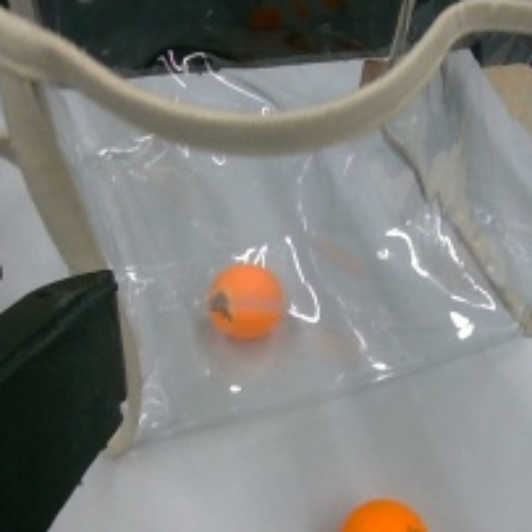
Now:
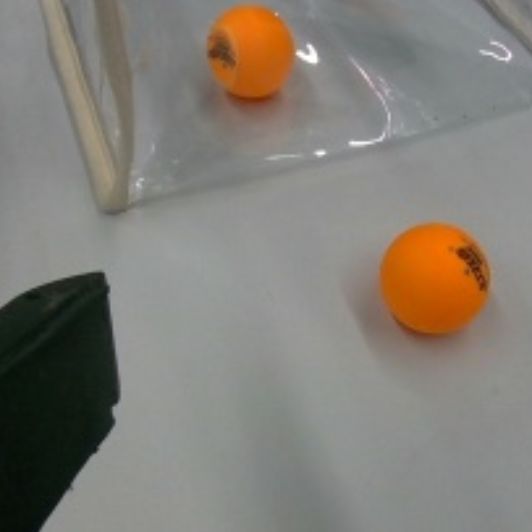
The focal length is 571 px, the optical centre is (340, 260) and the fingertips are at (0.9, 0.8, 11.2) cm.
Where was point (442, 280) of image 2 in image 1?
out of view
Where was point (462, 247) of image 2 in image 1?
out of view
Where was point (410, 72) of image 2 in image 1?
[385, 315]
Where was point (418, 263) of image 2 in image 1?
out of view
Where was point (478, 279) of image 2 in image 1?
out of view
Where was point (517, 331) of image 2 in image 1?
out of view
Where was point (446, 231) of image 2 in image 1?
[396, 513]
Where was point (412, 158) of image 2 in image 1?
[379, 400]
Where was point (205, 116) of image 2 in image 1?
[204, 363]
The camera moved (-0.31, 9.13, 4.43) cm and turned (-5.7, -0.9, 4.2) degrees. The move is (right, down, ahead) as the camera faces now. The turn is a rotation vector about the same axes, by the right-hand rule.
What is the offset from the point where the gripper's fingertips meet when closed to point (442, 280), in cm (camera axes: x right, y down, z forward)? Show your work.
Same point in image 1: out of view, so can't triangulate
Estimated depth ~ 18.9 cm
Right of the camera = (x - centre x) * depth / focal length = (442 - 340) * 18.9 / 571 = 3.4 cm
Down from the camera = (y - centre y) * depth / focal length = (280 - 260) * 18.9 / 571 = 0.7 cm
Offset = (right, down, depth) - fingertips = (3.4, 0.7, 18.9) - (0.9, 0.8, 11.2) = (2.5, -0.1, 7.7) cm
Between the fingers? no
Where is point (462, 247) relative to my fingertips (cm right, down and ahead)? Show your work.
Same point in image 1: out of view, so can't triangulate
Estimated depth ~ 19.3 cm
Right of the camera = (x - centre x) * depth / focal length = (462 - 340) * 19.3 / 571 = 4.1 cm
Down from the camera = (y - centre y) * depth / focal length = (247 - 260) * 19.3 / 571 = -0.4 cm
Offset = (right, down, depth) - fingertips = (4.1, -0.4, 19.3) - (0.9, 0.8, 11.2) = (3.2, -1.2, 8.1) cm
Between the fingers? no
